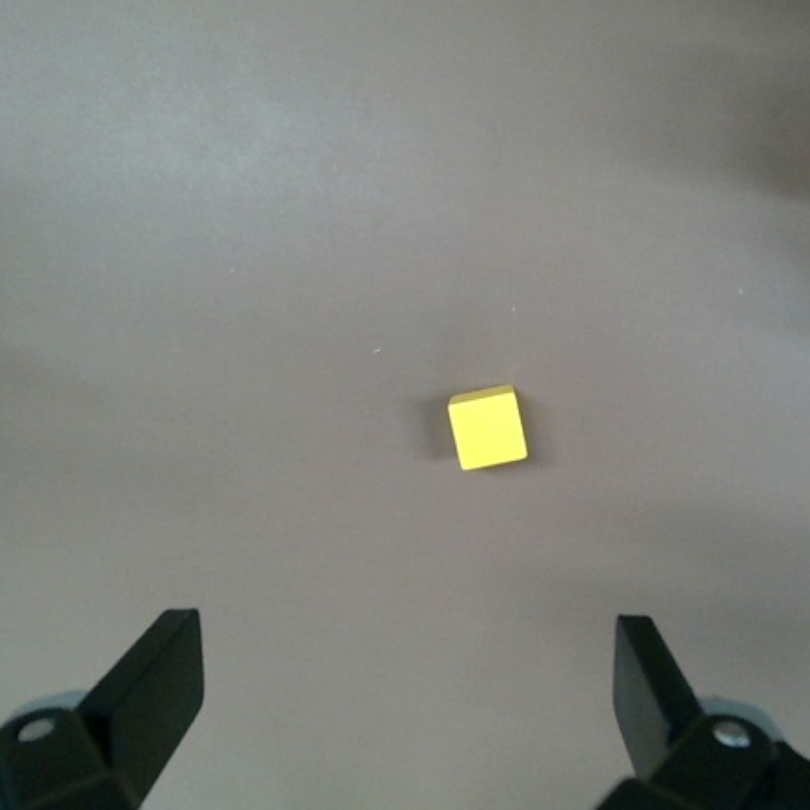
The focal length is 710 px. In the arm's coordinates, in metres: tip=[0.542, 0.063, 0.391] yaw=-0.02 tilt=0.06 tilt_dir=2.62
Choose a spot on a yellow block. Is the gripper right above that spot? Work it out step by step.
Yellow block: at (486, 419)
Going straight down, the gripper lands at: (468, 416)
Error right in the image ≈ 0.014 m
Error up in the image ≈ -0.002 m
Image right, in the arm's axes = (cos(yaw), sin(yaw)) = (cos(-0.02), sin(-0.02)) = (1.000, -0.020)
Image up, in the arm's axes = (-sin(yaw), cos(yaw)) = (0.020, 1.000)
Move = error right · image right + error up · image up = 0.014 · (1.000, -0.020) + (-0.002) · (0.020, 1.000) = (0.014, -0.002) m
New position = tip + move = (0.542, 0.063) + (0.014, -0.002) = (0.556, 0.061) m
Distance to move = √(0.014² + (-0.002)²) = 0.014 m
Lined up (within 0.02 m)? 0.014 < 0.02, so yes
